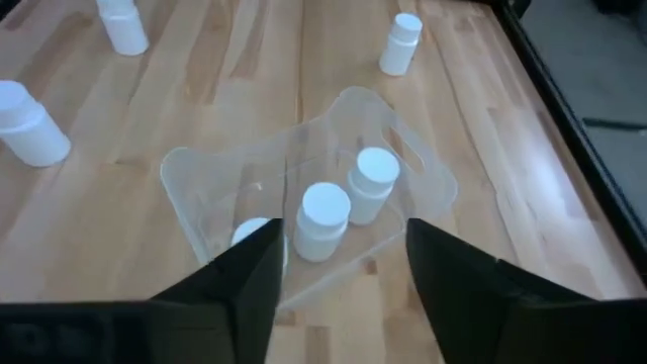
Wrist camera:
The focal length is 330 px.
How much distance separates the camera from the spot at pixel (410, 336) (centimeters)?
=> 27.0 cm
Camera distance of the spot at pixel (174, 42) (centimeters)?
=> 43.4 cm
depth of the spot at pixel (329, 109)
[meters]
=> 0.404 m
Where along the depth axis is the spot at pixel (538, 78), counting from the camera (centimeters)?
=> 49.6 cm
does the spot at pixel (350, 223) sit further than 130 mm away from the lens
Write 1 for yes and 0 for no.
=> 1
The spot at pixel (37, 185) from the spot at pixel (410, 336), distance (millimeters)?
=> 354 mm
